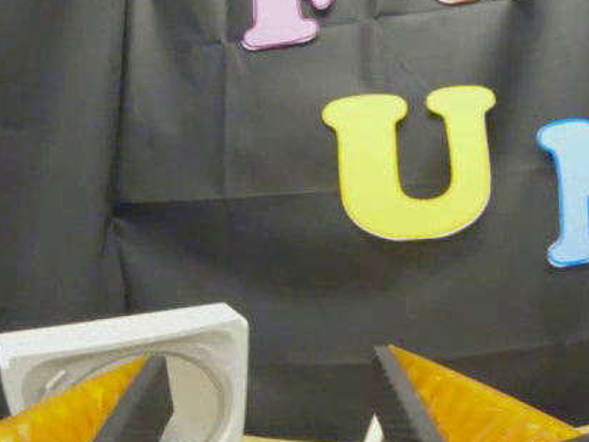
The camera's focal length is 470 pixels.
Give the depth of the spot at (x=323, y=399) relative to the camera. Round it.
About 92 centimeters from the camera.

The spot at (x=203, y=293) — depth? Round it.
Around 99 centimeters.

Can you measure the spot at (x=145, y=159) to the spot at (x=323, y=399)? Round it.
Around 76 centimeters.

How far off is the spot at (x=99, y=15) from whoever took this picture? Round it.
104 centimeters.

